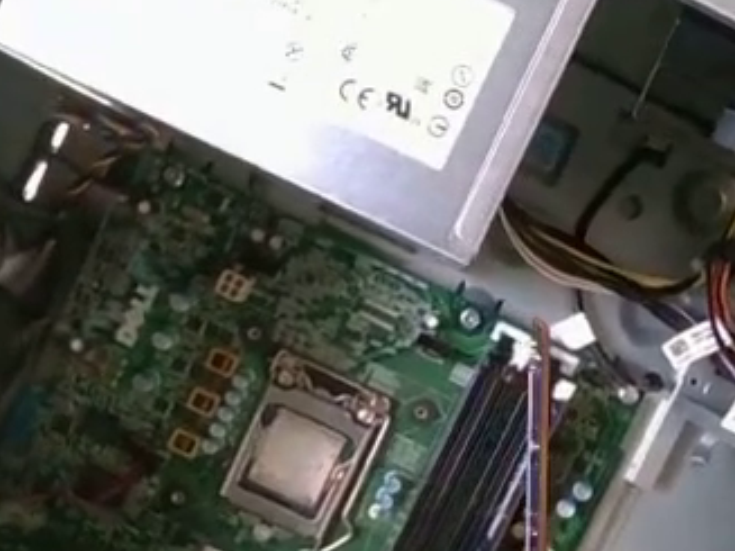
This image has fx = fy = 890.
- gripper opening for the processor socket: 50 millimetres
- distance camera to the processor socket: 362 millimetres
